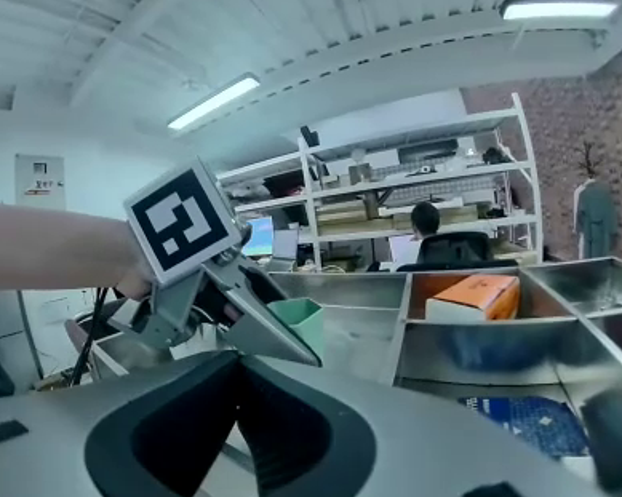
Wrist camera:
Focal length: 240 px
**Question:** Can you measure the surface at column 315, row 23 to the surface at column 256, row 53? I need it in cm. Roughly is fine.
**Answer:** 64 centimetres

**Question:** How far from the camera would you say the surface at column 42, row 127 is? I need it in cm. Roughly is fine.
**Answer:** 114 centimetres

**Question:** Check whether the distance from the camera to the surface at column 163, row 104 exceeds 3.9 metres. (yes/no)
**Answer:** no

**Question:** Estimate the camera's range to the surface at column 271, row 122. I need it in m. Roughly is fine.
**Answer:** 2.94 metres

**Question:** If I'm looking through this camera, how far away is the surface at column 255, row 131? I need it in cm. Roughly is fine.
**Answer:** 304 centimetres

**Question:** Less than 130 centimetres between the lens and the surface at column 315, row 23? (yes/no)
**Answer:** no

